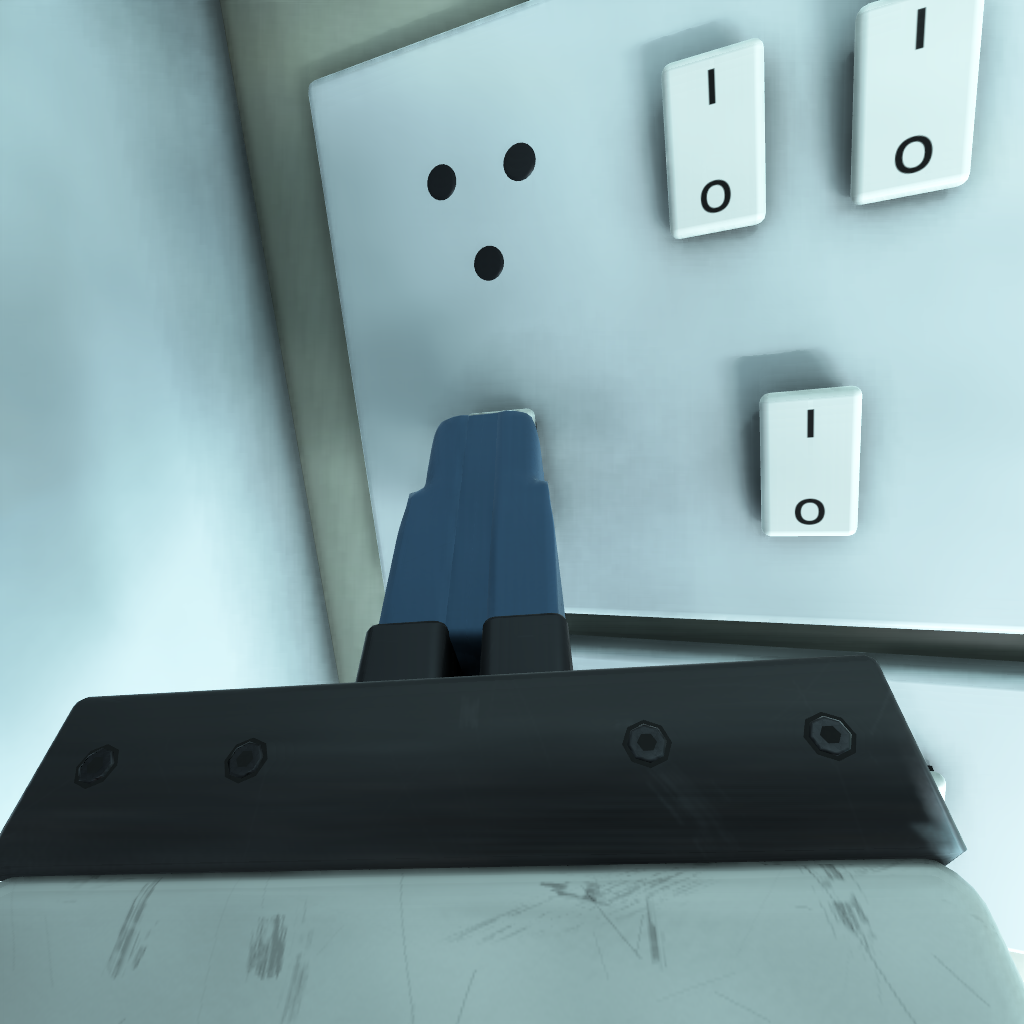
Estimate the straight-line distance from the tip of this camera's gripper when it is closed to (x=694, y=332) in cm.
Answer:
6.0

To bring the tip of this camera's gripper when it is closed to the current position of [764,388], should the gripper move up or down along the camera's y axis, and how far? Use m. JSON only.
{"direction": "up", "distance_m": 0.022}

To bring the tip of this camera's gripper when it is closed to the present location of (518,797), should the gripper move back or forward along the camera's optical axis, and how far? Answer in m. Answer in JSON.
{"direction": "back", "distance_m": 0.073}

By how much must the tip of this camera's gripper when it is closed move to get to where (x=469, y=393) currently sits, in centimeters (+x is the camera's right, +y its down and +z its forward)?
(-0.9, -2.7, 3.5)

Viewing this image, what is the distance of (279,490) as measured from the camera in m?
0.199

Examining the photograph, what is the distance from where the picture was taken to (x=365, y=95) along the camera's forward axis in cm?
15.8

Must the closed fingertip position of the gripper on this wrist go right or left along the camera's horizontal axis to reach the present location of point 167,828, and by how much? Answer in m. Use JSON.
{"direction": "left", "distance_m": 0.032}

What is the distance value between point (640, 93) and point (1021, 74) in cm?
7.2

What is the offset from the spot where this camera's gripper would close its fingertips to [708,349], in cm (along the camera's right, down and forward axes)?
(5.0, -3.2, 1.0)

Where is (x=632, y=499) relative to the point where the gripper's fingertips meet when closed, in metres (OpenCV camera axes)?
(0.035, 0.003, 0.024)

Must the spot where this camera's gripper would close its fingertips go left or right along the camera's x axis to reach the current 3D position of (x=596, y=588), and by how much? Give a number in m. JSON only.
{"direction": "right", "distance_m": 0.027}

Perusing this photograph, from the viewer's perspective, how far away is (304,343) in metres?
0.196

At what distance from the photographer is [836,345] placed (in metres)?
0.131

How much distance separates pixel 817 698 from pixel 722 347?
0.100 meters

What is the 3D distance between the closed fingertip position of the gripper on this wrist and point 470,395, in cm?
4.4

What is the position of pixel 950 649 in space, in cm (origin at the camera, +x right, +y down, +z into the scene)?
(10.9, 3.4, 14.7)

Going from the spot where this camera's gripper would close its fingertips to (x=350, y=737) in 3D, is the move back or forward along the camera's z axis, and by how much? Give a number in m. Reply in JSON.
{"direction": "back", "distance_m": 0.066}

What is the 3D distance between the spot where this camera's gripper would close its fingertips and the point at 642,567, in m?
0.052

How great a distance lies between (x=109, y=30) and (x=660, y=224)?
147 millimetres

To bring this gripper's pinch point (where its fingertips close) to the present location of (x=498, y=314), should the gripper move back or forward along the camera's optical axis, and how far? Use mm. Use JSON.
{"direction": "forward", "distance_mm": 26}
